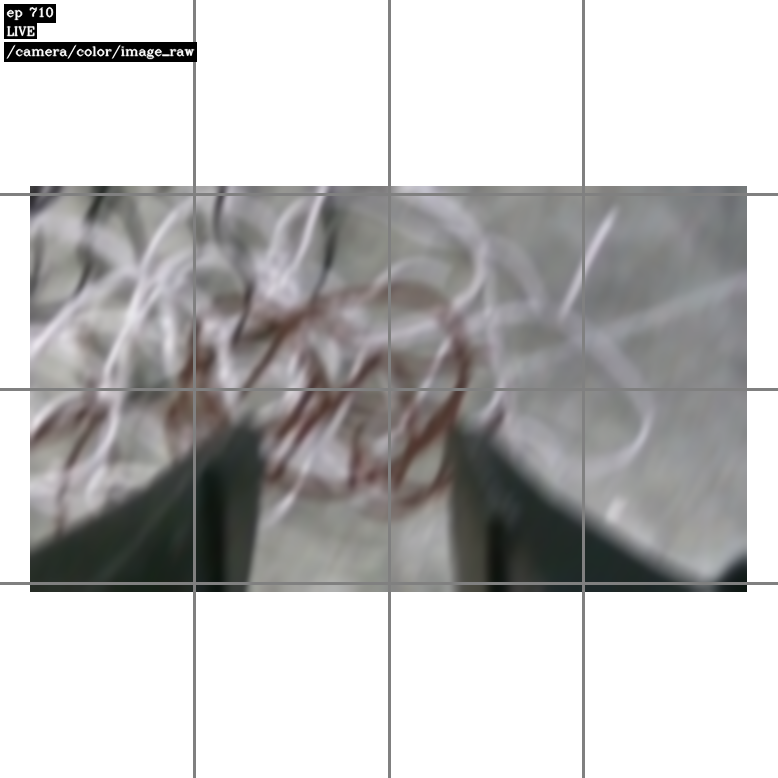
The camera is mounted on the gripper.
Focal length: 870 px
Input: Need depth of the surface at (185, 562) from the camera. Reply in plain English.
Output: From the viewpoint of this photo, the surface at (185, 562) is 10.2 cm away.
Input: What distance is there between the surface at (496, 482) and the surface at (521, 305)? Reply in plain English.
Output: The real-world distance between the surface at (496, 482) and the surface at (521, 305) is approximately 12.1 cm.
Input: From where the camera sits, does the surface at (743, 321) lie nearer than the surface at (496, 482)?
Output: No
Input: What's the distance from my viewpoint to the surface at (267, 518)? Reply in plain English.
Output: Measured from the camera, the surface at (267, 518) is 24.9 cm away.
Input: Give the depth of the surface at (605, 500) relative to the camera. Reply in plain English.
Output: The distance from the camera to the surface at (605, 500) is 24.2 cm.
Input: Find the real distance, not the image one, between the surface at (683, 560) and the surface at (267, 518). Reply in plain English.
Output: Going straight from the surface at (683, 560) to the surface at (267, 518) covers 11.7 cm.
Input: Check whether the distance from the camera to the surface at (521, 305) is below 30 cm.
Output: Yes
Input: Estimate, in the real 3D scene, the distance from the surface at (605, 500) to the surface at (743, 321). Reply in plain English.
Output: The surface at (605, 500) and the surface at (743, 321) sit about 6.1 cm from each other.
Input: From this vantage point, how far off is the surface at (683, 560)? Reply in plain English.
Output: The image puts the surface at (683, 560) at a depth of 24.7 cm.
